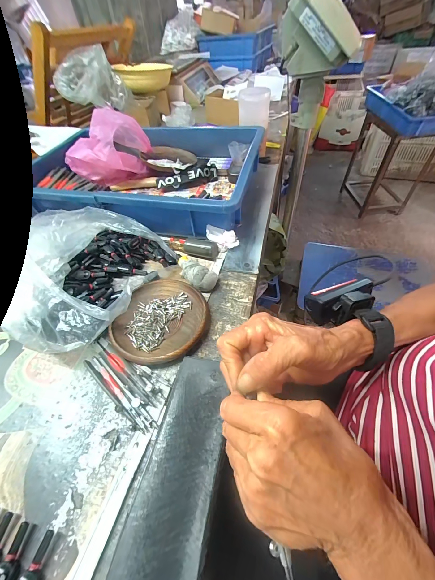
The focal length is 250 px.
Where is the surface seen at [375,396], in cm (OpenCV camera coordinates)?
(16.3, 11.0, 25.6)

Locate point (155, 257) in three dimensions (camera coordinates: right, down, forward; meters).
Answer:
(-0.095, -0.049, 0.377)

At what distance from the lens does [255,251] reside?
14.56 inches

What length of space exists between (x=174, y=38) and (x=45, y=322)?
56.26 inches

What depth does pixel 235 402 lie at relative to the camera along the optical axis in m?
0.17

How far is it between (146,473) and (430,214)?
1.82m

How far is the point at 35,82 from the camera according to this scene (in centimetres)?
76.1

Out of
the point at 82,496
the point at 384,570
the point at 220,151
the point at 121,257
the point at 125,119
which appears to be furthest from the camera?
the point at 220,151

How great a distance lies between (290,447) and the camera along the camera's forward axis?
0.444ft

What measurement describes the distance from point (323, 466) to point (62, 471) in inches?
8.70

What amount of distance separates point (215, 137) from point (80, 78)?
0.40m

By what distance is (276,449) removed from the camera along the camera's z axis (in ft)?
0.45

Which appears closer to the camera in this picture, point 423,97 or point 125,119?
point 125,119

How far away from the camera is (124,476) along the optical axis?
210mm

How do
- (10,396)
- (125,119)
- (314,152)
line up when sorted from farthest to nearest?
1. (314,152)
2. (125,119)
3. (10,396)

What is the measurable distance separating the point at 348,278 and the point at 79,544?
1055 mm

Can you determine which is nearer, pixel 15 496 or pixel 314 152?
pixel 15 496

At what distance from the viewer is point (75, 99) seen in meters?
0.63

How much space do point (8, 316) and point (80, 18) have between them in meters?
1.51

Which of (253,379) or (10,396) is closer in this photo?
(253,379)

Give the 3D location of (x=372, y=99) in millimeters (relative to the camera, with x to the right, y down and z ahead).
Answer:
(733, -899, 1171)

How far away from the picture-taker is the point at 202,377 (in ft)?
0.82

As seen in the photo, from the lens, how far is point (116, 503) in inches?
7.80
